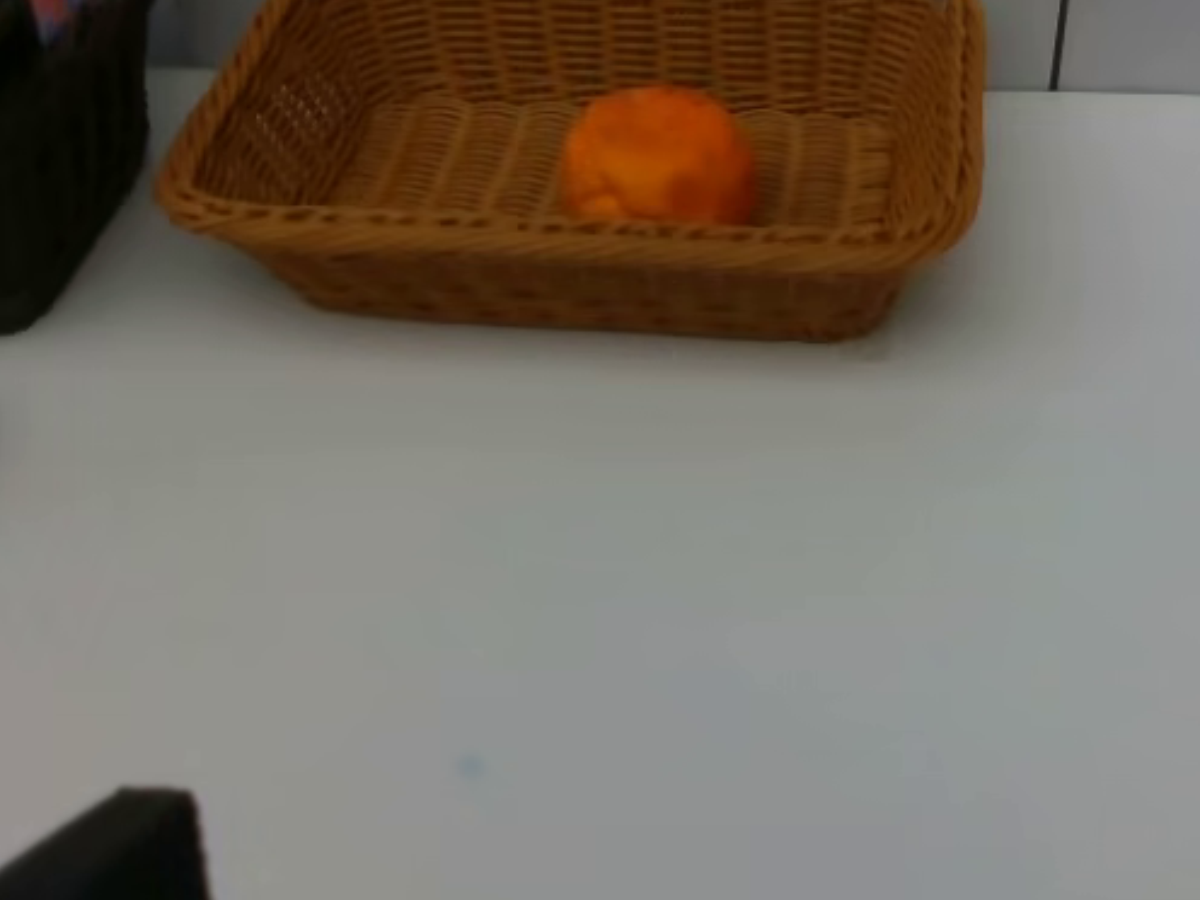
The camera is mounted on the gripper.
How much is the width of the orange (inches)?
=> ~2.8 inches
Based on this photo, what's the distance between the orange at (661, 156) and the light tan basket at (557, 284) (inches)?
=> ~2.4 inches
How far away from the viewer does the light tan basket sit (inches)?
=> ~21.1 inches
